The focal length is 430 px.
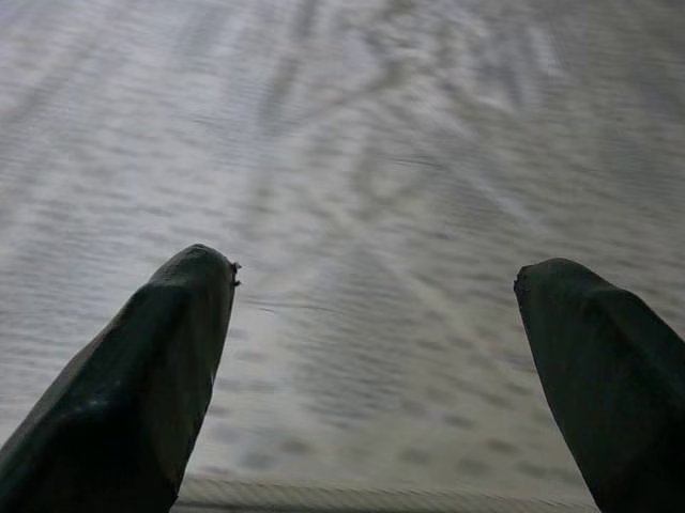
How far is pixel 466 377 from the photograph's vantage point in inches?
8.51

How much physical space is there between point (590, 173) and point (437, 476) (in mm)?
253

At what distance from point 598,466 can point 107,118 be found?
0.326 meters

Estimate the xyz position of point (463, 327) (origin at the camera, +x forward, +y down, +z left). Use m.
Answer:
(0.233, 0.039, -0.064)

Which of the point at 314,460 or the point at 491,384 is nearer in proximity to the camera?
the point at 314,460

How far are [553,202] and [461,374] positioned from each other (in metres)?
0.153

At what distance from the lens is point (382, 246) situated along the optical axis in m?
0.258

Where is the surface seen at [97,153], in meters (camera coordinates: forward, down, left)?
(0.274, -0.063, 0.155)

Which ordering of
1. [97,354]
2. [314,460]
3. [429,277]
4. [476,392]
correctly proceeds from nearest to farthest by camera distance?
[97,354] → [314,460] → [476,392] → [429,277]

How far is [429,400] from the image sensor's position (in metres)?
0.207

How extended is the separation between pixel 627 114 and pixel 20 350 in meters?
0.465

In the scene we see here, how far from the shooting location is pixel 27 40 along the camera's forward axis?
334 millimetres

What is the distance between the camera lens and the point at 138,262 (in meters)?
0.232

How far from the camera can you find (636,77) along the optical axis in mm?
426

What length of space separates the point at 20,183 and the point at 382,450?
249 mm

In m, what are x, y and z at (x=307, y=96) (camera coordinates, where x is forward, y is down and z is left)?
(0.336, -0.121, 0.028)

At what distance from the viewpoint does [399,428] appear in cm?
19.8

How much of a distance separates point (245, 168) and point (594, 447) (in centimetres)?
24.9

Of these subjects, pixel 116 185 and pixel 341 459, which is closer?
pixel 341 459

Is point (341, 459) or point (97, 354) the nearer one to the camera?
point (97, 354)

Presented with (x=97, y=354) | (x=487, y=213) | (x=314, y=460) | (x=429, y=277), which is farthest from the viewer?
(x=487, y=213)

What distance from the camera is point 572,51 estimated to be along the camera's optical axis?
1.440 ft

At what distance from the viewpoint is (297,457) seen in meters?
0.185
